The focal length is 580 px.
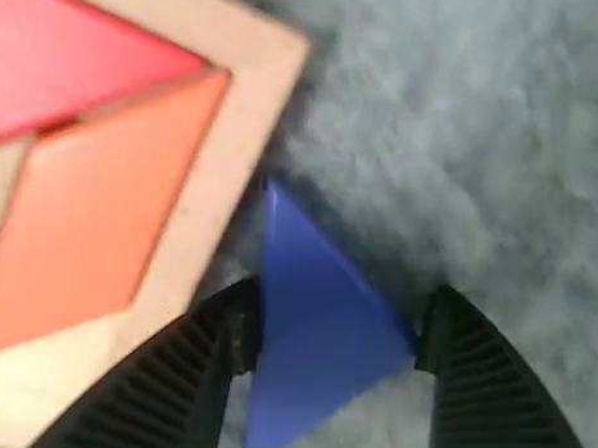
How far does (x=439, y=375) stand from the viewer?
99 millimetres

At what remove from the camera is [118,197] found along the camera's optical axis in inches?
4.02

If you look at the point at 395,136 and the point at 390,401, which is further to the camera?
the point at 390,401

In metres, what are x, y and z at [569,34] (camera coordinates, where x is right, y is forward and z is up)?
(0.049, 0.104, 0.034)

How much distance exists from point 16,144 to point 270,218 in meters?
0.045

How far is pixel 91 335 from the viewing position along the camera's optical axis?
120mm

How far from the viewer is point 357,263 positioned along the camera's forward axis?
11.8 cm

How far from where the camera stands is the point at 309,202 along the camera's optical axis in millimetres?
114

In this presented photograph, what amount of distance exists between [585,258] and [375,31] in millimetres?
64

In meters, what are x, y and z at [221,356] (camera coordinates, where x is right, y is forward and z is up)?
(-0.014, 0.105, -0.024)

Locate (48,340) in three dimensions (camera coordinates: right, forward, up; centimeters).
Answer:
(-5.1, 12.0, -2.4)

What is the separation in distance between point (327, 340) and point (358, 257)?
0.018 metres

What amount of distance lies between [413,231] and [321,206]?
2.0 centimetres

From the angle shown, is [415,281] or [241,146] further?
[415,281]

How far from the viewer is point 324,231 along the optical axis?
112 mm

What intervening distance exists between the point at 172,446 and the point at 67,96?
5.8 centimetres

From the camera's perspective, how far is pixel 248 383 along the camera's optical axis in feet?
0.410

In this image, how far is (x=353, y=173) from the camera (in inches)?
4.40

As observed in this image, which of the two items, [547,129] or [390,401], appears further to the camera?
[390,401]

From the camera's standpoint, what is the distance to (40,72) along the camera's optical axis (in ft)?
0.309
